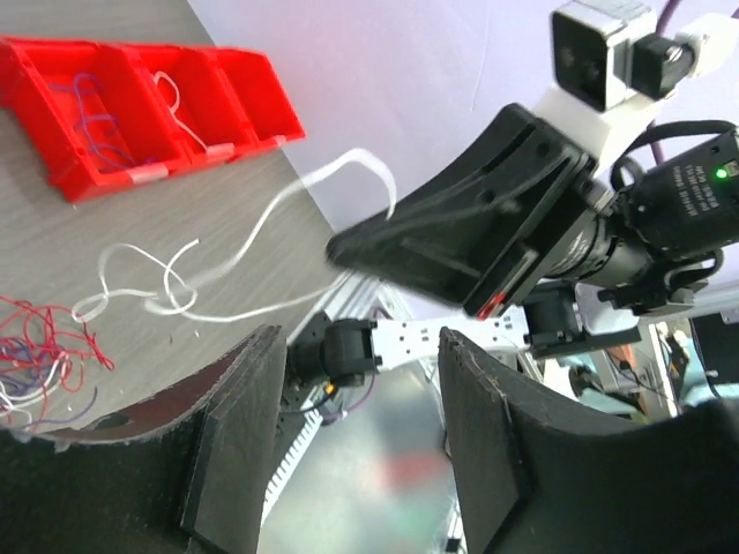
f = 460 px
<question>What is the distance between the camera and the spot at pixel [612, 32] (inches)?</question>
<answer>Approx. 7.2 in.</answer>
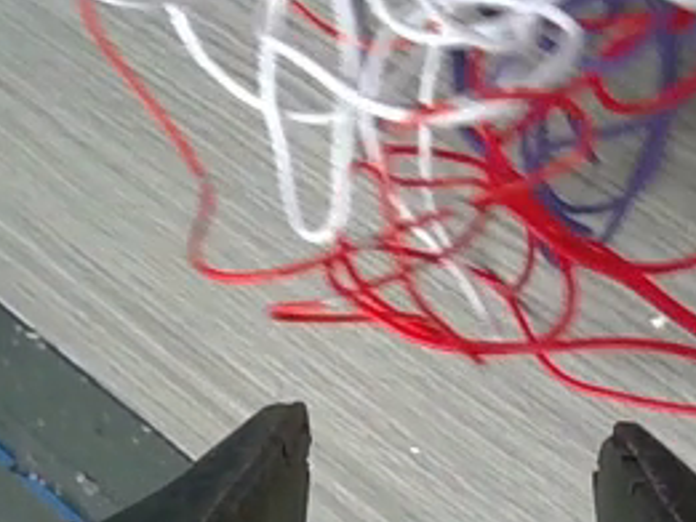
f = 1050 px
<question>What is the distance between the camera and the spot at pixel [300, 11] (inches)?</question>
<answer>Approx. 9.2 in.</answer>
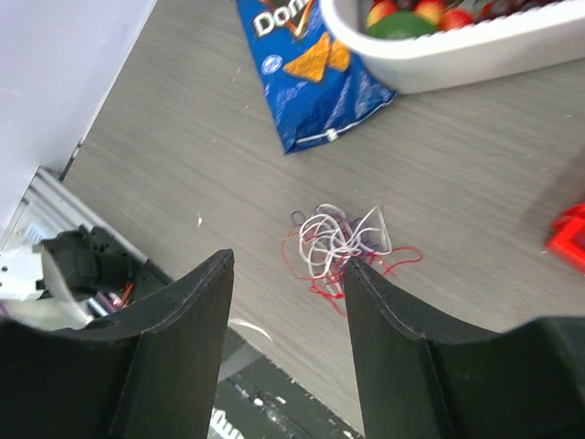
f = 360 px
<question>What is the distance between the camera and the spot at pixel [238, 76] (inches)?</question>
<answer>Approx. 22.0 in.</answer>
